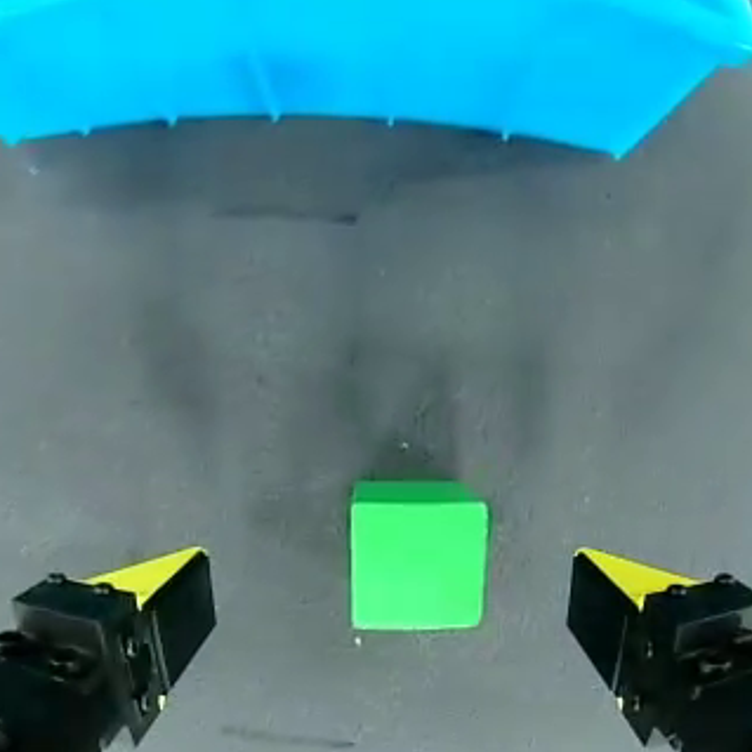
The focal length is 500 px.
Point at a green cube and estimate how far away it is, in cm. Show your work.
Pixel: (418, 529)
Endpoints: (352, 556), (486, 556)
Size in pixels = 486 - 352 = 134 px
Real size ≈ 2.7 cm
Distance from the camera = focal length * real size / size in pixels = 500 * 2.7 / 134 = 10.1 cm
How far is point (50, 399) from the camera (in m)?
0.120
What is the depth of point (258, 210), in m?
0.126
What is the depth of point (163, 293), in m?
0.123
